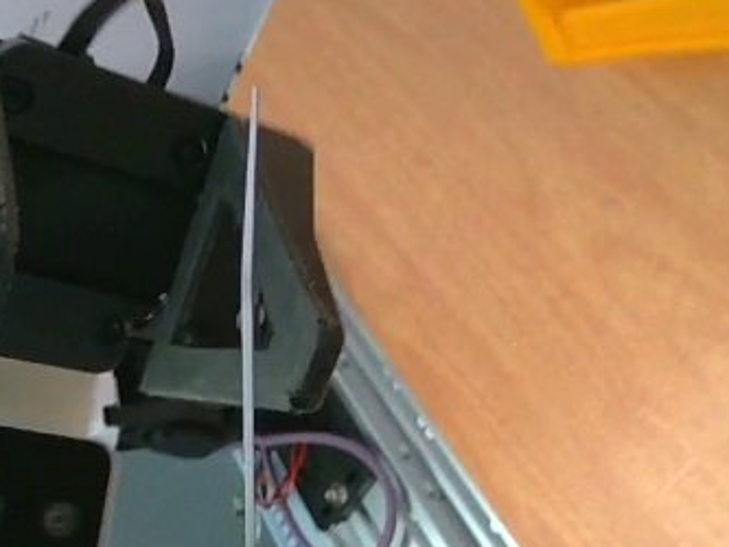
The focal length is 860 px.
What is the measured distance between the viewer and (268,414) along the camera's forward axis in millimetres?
581

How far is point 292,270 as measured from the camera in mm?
151

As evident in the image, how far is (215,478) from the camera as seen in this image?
0.680 meters

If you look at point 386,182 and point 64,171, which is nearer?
point 64,171

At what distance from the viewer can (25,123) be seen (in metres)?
0.173

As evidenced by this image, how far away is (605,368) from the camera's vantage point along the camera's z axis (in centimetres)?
43.5

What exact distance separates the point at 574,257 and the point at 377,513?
206 millimetres

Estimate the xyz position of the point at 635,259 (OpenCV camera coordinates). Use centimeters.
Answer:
(12.7, -0.6, 42.9)

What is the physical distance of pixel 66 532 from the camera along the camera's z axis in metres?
0.195

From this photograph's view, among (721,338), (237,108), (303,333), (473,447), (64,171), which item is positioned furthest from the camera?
(237,108)

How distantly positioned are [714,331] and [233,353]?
0.954 feet

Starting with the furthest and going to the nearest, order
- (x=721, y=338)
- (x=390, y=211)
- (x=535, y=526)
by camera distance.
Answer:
(x=390, y=211), (x=535, y=526), (x=721, y=338)

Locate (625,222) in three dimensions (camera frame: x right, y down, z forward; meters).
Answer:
(0.123, -0.024, 0.435)

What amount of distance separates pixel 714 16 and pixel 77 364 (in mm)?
295

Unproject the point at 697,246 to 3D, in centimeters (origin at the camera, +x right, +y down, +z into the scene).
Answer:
(14.6, -1.1, 40.7)

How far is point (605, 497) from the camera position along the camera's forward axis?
1.407 ft

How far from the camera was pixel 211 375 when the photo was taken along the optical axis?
174mm

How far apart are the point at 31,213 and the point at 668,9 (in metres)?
0.294

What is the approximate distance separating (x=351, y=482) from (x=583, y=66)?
0.925ft

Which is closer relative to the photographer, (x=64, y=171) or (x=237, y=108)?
(x=64, y=171)

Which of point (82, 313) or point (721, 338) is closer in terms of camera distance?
point (82, 313)

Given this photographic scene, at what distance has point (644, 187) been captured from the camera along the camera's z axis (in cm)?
42.8

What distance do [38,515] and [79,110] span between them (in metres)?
0.094
